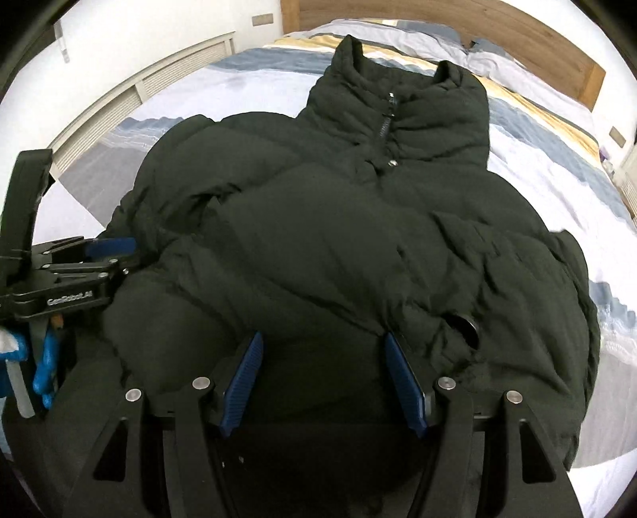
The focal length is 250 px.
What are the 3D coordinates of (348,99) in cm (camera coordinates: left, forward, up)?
(-3.2, 25.1, 21.1)

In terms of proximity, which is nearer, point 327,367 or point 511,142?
point 327,367

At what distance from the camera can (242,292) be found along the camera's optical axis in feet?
0.408

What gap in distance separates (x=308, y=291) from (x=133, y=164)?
1.399 feet

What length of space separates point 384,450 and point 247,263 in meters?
0.114

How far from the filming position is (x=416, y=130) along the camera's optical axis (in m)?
0.228

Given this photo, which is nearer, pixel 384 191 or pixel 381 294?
pixel 381 294

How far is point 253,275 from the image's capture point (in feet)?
0.419

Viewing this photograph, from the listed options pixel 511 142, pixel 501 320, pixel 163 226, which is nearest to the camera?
pixel 501 320

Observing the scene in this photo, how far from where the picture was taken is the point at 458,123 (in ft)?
0.698

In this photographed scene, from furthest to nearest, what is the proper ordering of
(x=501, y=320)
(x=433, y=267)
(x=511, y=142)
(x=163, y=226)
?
(x=511, y=142), (x=163, y=226), (x=433, y=267), (x=501, y=320)

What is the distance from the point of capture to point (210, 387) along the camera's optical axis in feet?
0.230

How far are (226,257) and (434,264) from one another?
11.8cm

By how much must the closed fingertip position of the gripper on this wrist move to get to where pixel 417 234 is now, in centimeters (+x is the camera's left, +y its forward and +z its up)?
(-5.6, 1.1, 5.7)

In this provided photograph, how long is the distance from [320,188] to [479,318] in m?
0.116

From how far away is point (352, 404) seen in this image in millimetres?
99

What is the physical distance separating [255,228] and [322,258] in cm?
4.0

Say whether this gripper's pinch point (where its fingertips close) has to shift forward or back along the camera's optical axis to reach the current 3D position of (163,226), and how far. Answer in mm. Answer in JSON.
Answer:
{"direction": "forward", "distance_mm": 38}

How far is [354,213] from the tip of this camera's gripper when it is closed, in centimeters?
6.9

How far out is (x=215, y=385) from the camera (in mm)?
73

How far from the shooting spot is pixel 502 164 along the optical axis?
0.932 feet

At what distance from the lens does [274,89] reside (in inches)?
16.56

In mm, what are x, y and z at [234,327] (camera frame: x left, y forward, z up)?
(46, 121, -30)

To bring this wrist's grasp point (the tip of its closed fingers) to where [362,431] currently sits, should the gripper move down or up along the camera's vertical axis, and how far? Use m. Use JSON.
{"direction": "down", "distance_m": 0.033}

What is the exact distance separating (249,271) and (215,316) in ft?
0.102

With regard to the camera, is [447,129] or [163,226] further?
[447,129]

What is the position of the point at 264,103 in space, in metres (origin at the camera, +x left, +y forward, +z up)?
(0.109, 0.380, 0.314)
